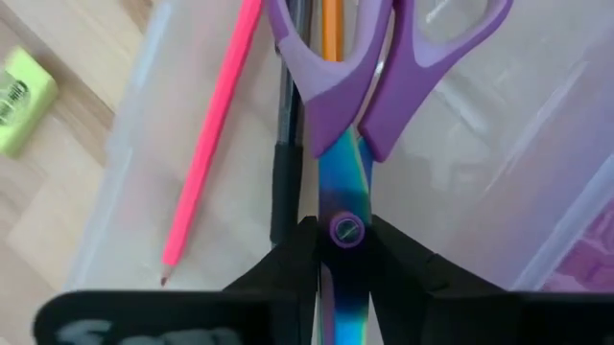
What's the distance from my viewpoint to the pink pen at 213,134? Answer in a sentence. In this image, the depth of the pink pen at 213,134 is roughly 13 cm.
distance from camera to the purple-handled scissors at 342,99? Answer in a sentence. The camera is separated from the purple-handled scissors at 342,99 by 8 cm.
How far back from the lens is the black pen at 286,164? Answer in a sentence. The distance between the lens and the black pen at 286,164 is 11 cm.
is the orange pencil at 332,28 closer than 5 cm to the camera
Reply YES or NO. NO
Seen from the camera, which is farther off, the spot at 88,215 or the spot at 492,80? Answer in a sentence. Between the spot at 88,215 and the spot at 492,80, the one lying at greater depth is the spot at 88,215.
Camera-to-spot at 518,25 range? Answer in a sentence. The camera is separated from the spot at 518,25 by 11 cm.
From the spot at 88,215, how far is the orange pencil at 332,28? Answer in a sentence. The distance separating the spot at 88,215 and the orange pencil at 332,28 is roughly 14 cm.
